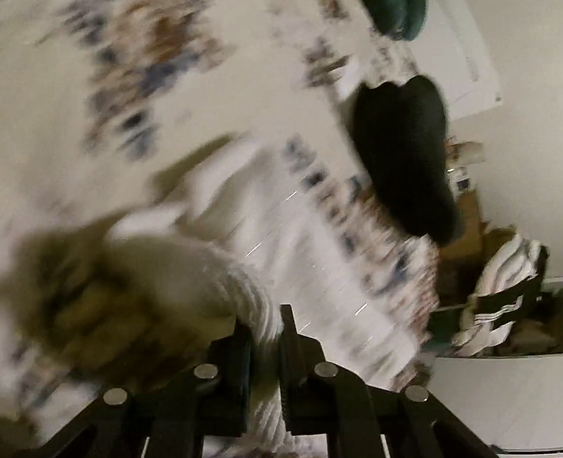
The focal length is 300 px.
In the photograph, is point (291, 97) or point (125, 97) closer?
point (125, 97)

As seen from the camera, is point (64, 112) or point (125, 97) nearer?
point (64, 112)

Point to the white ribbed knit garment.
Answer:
(259, 308)

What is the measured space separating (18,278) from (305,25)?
1.979 feet

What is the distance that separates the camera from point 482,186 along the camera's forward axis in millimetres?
1843

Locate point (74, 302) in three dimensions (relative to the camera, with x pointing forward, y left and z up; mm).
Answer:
(187, 167, -59)

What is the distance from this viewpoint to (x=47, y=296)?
0.564 ft

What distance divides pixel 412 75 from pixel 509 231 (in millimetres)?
1360

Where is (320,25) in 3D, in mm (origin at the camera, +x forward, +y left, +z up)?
(524, -93, 443)

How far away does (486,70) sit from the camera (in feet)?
4.050

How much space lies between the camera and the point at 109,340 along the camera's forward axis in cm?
20.0

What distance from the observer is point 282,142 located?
376 millimetres

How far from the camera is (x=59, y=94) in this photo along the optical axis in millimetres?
173

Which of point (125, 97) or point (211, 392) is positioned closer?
point (211, 392)

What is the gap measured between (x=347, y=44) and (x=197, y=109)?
539mm

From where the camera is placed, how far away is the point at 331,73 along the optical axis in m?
0.468

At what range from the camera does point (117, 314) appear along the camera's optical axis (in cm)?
21.0

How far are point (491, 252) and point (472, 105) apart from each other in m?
1.069
